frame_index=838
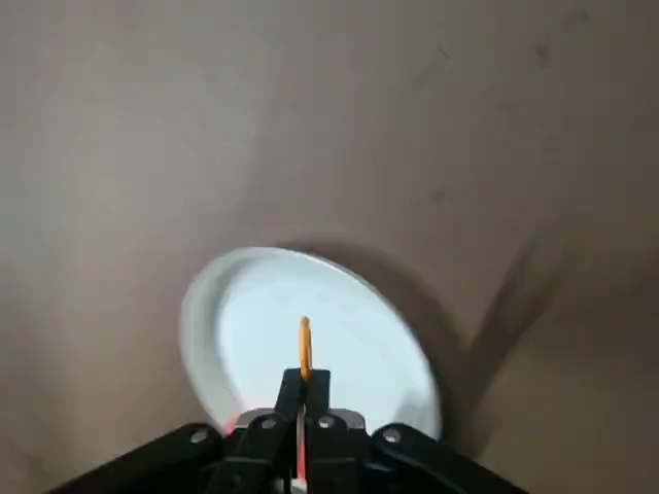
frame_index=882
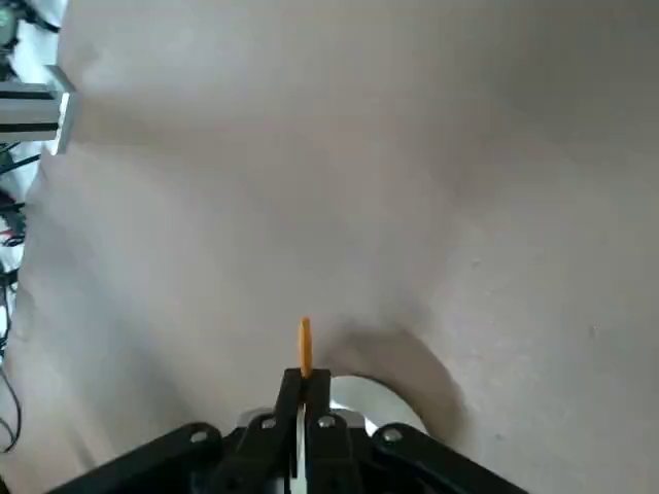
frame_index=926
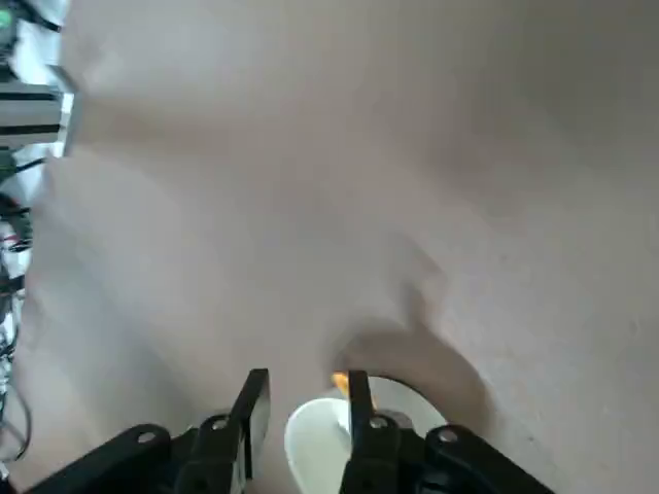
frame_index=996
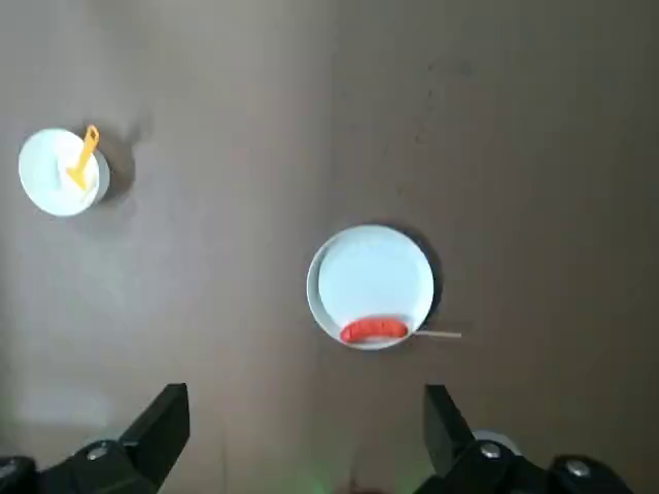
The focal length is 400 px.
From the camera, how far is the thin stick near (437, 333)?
About 600 millimetres
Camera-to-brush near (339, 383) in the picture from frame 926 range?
About 246 millimetres
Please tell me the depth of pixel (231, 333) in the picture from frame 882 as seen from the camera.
About 353 millimetres
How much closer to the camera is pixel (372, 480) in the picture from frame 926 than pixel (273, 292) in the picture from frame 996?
532 millimetres
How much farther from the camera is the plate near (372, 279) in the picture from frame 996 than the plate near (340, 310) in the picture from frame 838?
361 millimetres
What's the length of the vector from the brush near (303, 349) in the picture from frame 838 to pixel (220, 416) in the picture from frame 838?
About 177 millimetres
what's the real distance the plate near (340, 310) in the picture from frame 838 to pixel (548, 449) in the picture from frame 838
About 130 millimetres
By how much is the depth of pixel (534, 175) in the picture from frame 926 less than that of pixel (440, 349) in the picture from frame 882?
61 millimetres
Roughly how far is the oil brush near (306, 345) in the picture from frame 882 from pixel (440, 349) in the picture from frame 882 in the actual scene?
About 118 millimetres
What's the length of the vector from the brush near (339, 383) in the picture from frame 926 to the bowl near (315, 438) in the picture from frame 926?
About 62 millimetres
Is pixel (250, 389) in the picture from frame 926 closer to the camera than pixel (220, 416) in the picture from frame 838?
Yes
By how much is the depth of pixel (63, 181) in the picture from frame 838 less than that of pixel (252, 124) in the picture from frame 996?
258 millimetres
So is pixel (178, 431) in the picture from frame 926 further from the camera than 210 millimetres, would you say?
Yes
